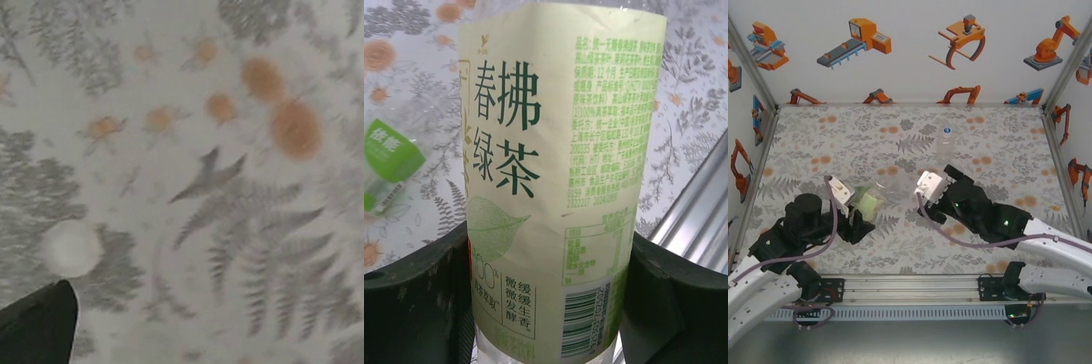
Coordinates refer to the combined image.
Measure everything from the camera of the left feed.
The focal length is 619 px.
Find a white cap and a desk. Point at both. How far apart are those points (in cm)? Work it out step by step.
White cap: pixel (69, 248), depth ≈ 33.6 cm
Desk: pixel (280, 161), depth ≈ 41.0 cm
Difference across the image ≈ 12.9 cm
Depth difference = 41.0 - 33.6 = 7.4 cm
Distance = √(difference across the image² + depth difference²) = √(12.9² + 7.4²) = 14.9 cm
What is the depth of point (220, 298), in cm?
37.6
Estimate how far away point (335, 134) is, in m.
0.436
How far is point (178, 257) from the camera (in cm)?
36.6
